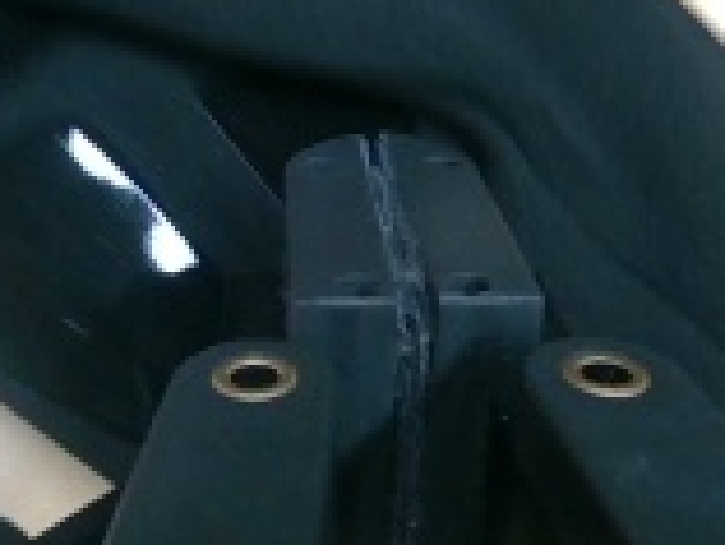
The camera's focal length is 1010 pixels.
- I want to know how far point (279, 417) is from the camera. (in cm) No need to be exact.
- Roughly 7 centimeters
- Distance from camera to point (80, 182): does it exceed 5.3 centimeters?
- Yes
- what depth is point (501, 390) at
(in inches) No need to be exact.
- Roughly 3 inches
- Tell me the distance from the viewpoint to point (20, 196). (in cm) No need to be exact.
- Roughly 10 centimeters
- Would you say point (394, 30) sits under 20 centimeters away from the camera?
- Yes
